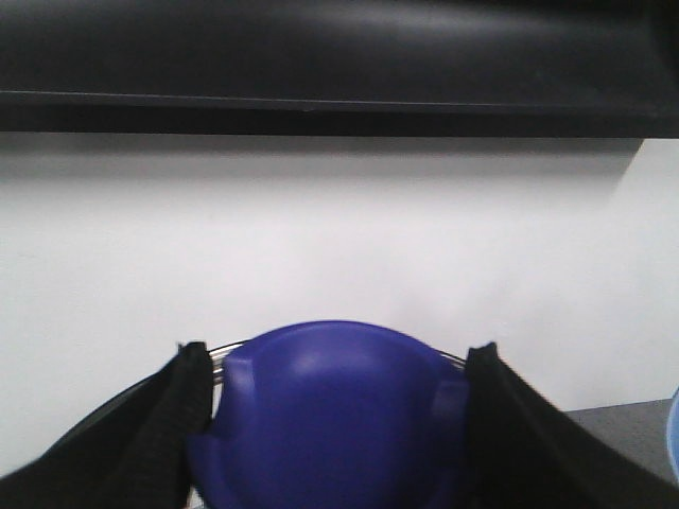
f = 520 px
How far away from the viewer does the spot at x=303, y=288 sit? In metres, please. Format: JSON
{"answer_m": 0.432}
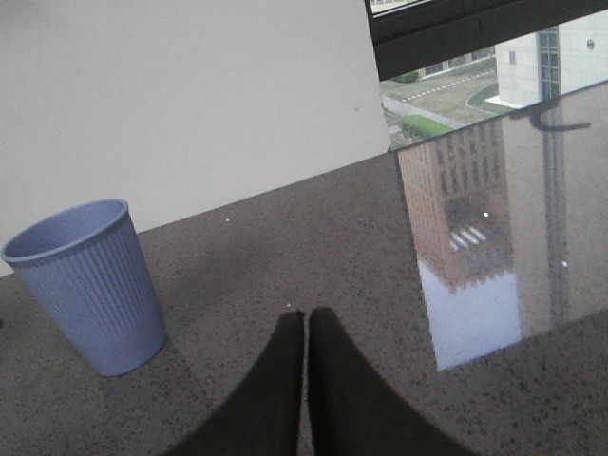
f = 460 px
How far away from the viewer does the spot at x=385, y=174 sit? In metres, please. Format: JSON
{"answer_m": 0.543}
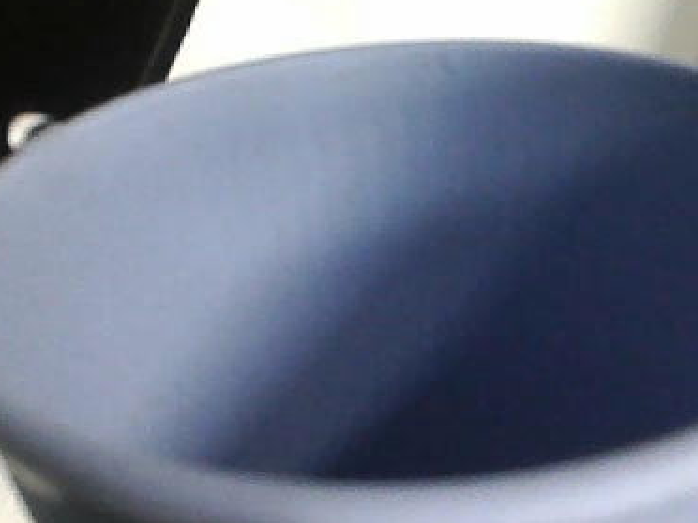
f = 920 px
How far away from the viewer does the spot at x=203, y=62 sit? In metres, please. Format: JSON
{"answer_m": 0.406}
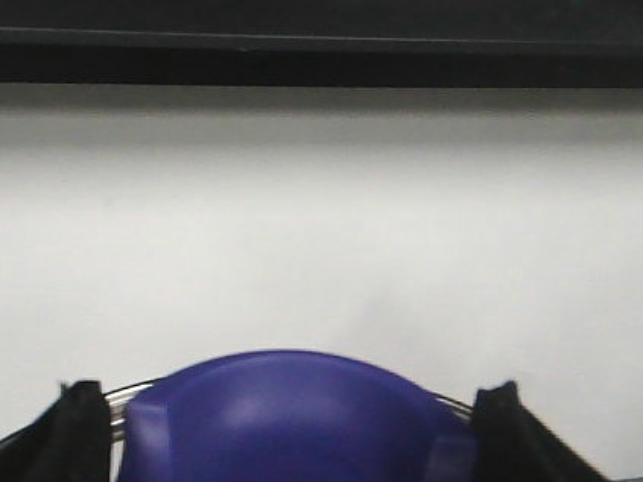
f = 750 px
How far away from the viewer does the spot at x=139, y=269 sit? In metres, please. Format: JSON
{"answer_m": 0.408}
